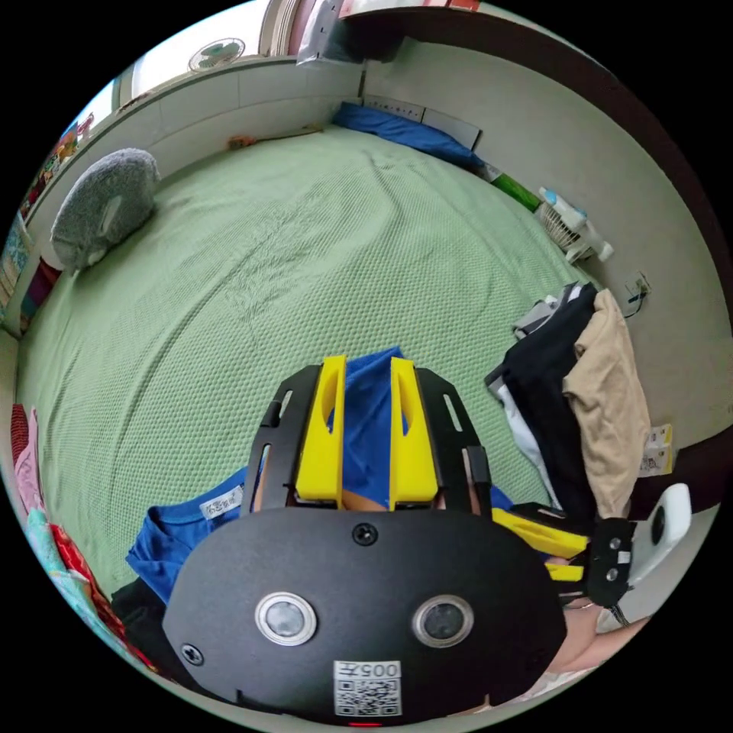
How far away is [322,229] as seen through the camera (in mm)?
390

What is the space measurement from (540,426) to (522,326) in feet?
0.589

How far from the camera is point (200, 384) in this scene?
0.828 feet

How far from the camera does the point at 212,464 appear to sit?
0.222 metres

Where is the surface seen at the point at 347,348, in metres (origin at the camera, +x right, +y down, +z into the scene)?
(-0.030, -0.035, 0.296)

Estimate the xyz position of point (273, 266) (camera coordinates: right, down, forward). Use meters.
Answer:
(-0.178, -0.201, 0.348)

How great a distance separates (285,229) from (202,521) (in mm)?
550

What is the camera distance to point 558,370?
0.218 meters

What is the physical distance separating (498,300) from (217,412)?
520mm

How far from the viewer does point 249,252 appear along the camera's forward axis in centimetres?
35.4

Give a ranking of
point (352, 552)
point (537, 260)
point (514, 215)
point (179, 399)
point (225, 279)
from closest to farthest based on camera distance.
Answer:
1. point (352, 552)
2. point (179, 399)
3. point (225, 279)
4. point (537, 260)
5. point (514, 215)

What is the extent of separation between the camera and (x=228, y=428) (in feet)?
0.789

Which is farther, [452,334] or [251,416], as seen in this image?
[452,334]

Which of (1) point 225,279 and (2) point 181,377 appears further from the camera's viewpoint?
(1) point 225,279

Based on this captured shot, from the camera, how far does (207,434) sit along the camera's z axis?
23.3cm

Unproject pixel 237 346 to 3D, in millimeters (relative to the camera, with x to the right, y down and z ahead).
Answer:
(-194, -41, 278)

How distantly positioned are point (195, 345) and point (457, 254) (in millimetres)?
533

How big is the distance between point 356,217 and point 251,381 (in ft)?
1.356

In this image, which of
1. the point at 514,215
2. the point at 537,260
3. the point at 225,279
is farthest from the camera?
the point at 514,215

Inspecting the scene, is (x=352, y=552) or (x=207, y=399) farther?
(x=207, y=399)

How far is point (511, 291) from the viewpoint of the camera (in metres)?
0.384

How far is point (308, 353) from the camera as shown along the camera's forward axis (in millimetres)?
283

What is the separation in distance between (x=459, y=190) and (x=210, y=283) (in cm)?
81.5
